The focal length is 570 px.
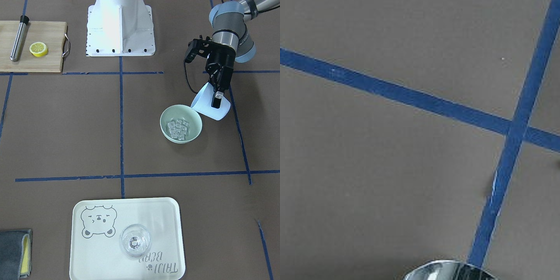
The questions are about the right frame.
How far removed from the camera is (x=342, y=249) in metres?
0.357

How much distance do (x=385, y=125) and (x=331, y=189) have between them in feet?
0.172

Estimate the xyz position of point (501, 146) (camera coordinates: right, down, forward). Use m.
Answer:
(0.051, 0.004, 0.355)

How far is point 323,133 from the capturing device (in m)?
0.366

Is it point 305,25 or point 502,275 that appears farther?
point 305,25

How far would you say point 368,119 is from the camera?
14.34 inches

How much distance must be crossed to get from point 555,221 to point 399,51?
0.478ft

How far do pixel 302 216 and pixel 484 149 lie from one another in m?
0.120

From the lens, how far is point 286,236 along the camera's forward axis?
361mm

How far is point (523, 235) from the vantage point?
34.8 cm

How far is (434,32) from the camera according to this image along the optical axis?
0.366 meters

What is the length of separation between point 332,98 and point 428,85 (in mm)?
61

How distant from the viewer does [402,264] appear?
0.353 m

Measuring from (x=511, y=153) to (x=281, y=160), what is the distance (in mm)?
144

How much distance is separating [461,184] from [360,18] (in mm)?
124

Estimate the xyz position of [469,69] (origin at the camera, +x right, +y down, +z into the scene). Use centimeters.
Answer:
(3.1, -4.4, 36.1)

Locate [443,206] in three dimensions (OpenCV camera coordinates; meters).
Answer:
(0.015, 0.042, 0.354)

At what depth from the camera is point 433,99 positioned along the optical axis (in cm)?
36.2

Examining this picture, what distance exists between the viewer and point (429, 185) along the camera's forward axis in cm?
35.6
